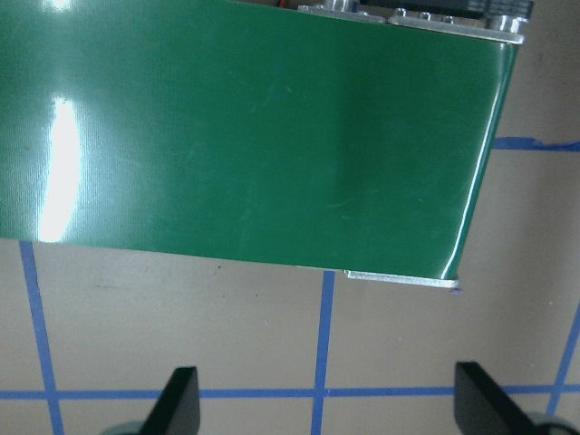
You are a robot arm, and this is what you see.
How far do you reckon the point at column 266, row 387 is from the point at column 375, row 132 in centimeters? It comes to 26.9 centimetres.
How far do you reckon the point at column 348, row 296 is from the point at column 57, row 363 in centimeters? It comes to 27.0 centimetres.
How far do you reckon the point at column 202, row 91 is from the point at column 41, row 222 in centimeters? It comes to 13.2 centimetres.
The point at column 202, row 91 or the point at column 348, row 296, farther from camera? The point at column 348, row 296 is more distant.
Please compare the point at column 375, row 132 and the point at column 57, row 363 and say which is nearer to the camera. I'd say the point at column 375, row 132.
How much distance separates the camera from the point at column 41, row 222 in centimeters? That's 26.3 centimetres.
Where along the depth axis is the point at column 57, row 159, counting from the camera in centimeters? 25.3 centimetres or so.
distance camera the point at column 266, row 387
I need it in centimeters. 40.0 centimetres.
